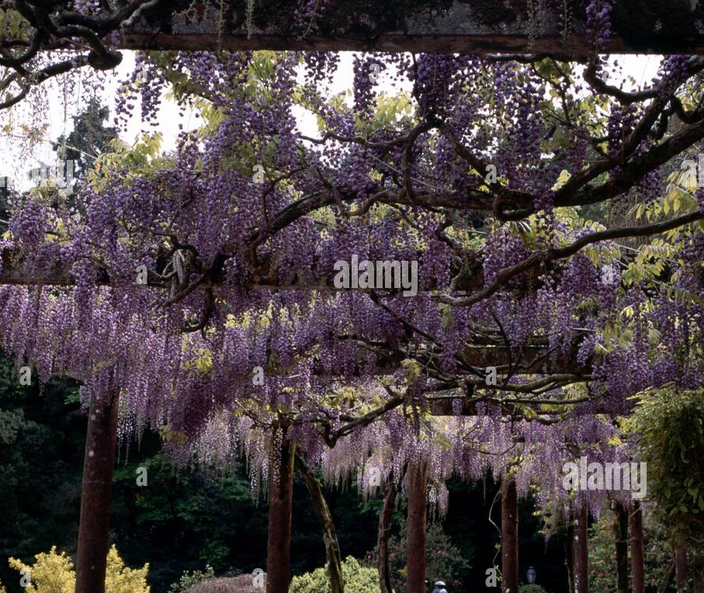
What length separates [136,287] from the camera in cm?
587

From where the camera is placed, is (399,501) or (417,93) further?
(399,501)

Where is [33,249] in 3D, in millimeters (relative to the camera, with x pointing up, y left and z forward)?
(263, 1786, 5790)

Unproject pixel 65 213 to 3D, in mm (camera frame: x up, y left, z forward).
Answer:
(465, 1613, 5808)

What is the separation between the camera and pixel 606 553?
691 inches

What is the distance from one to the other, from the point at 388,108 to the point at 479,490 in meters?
18.2

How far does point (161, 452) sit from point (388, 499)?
35.8 ft

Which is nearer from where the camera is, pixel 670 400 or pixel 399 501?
pixel 670 400

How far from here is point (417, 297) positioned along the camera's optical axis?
6.30 m

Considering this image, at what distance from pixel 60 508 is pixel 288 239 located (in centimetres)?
1495

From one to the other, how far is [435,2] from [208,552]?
18.1 meters

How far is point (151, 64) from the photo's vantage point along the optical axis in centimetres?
393

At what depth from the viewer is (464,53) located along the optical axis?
10.3 feet

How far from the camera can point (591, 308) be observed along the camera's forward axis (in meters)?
6.77

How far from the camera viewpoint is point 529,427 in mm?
10340

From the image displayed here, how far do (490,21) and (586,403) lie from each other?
535 centimetres

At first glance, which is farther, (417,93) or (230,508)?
(230,508)

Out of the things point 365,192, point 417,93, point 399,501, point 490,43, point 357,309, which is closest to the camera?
point 490,43

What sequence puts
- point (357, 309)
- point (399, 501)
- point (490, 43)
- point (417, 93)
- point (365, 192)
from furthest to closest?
1. point (399, 501)
2. point (357, 309)
3. point (365, 192)
4. point (417, 93)
5. point (490, 43)

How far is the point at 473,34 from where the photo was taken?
9.81ft

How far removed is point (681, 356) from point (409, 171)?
3.08m

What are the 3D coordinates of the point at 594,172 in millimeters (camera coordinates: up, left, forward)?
(457, -895, 3765)

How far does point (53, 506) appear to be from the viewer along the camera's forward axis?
19.0m
